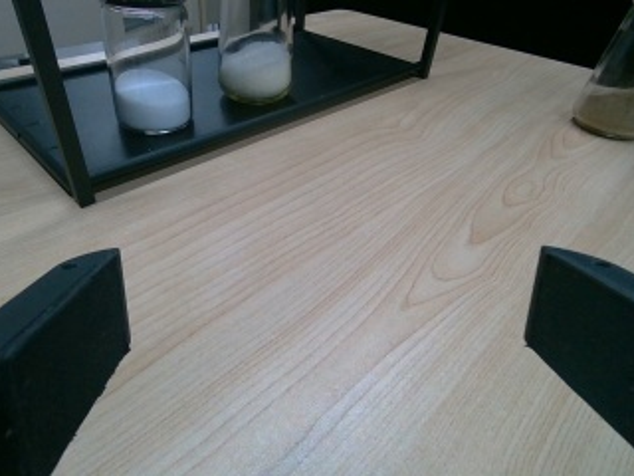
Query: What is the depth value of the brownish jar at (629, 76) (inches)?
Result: 15.4in
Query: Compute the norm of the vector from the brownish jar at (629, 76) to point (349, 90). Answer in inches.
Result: 9.5in
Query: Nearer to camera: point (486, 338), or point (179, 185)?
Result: Point (486, 338)
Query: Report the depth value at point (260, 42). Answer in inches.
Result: 14.4in
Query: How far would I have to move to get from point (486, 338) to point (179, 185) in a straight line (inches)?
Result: 8.4in
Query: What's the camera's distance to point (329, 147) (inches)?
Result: 14.1in
